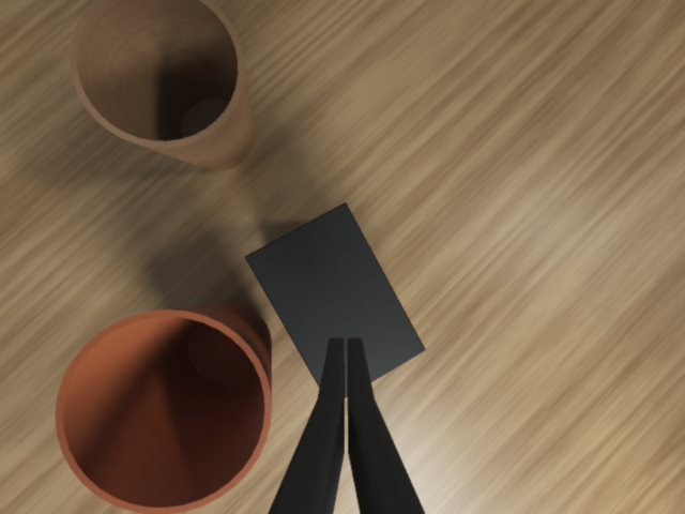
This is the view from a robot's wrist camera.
Am I right that the box at [334, 293] is closer to the camera than the cup at [168, 407], or not? Write 1 for yes and 0 for no.

1

How far is the point at [417, 133] from where the picture was taken?

9.0 inches from the camera.

does the camera sit more than 21 inches from the point at [446, 210]
Write 1 for yes and 0 for no.

0

depth of the point at [150, 102]

The camera is 7.0 inches from the point at [150, 102].

I want to know how far the point at [482, 227] is from the camera.

It's about 9.2 inches away.

If I drew a straight line from the box at [334, 293] to the point at [417, 133], how long would it be?

Somewhere around 6.0 inches.

